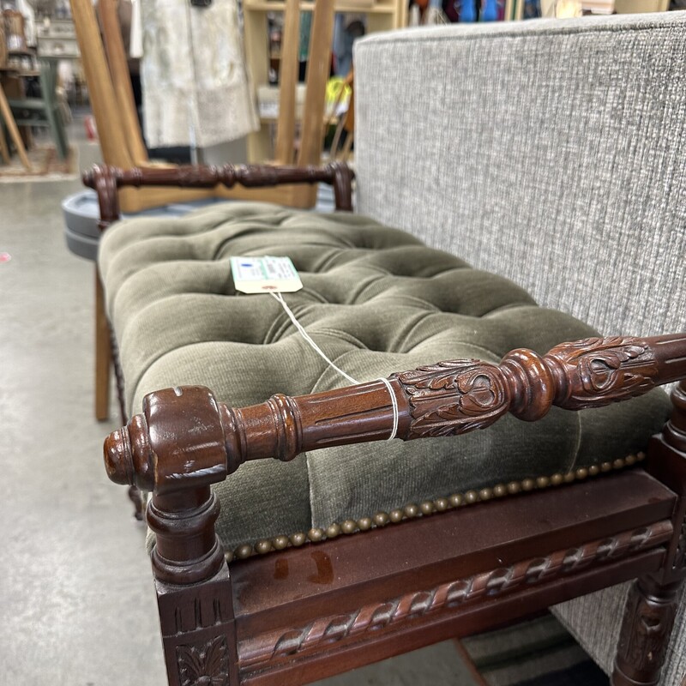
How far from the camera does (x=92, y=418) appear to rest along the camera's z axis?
52.4 inches

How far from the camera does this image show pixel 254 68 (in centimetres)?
202

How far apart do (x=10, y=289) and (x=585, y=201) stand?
1.94 m

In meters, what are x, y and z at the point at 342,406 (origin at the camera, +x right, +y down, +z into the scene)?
(0.00, 0.04, 0.35)

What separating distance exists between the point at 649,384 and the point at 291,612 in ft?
0.90

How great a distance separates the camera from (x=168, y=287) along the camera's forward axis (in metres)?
0.71

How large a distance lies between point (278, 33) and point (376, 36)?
5.36 feet

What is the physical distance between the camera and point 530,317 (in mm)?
631

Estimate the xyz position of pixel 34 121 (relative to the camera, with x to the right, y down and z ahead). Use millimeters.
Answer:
(-2065, -1485, 4238)

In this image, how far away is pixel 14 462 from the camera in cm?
118

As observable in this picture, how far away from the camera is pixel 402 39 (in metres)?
1.02

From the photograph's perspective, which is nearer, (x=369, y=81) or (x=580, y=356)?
(x=580, y=356)

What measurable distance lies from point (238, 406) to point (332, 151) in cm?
178

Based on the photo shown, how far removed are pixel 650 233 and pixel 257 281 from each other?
0.41 metres

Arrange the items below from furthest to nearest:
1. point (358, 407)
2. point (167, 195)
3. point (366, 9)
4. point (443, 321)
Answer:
1. point (366, 9)
2. point (167, 195)
3. point (443, 321)
4. point (358, 407)

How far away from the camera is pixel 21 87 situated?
181 inches

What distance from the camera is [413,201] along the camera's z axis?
1.06m

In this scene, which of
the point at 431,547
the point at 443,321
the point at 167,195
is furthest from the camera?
the point at 167,195

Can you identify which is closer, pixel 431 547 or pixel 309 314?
pixel 431 547

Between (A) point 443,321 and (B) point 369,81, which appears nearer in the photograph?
(A) point 443,321

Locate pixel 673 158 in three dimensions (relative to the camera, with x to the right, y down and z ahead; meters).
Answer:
(0.30, -0.17, 0.57)

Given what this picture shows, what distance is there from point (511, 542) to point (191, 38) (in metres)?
1.53

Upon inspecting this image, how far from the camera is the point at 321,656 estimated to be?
1.42ft
